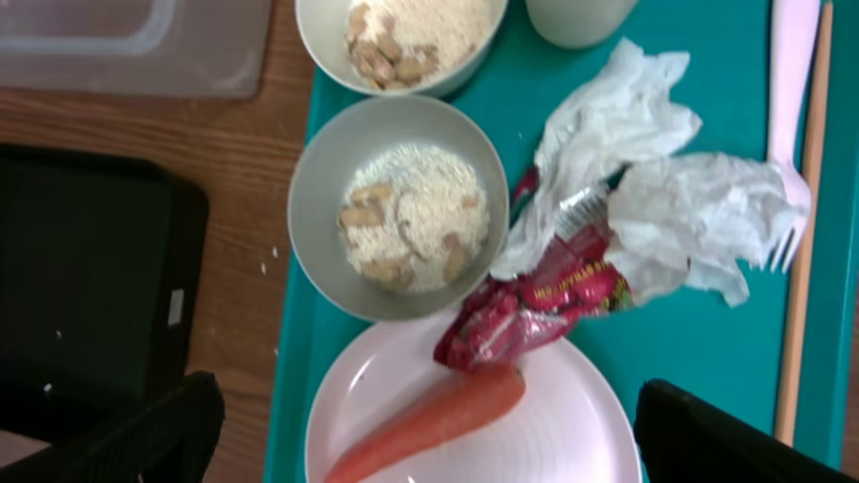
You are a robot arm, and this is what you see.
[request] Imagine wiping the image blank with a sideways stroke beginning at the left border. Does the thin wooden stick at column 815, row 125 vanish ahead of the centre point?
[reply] no
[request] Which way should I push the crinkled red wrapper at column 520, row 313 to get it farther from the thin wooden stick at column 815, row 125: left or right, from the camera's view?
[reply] left
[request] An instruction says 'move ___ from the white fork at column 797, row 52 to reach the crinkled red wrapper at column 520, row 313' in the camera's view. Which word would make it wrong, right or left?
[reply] right
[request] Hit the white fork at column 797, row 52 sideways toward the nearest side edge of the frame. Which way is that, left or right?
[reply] right
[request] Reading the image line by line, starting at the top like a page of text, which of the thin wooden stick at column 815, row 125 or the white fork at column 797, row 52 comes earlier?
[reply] the white fork
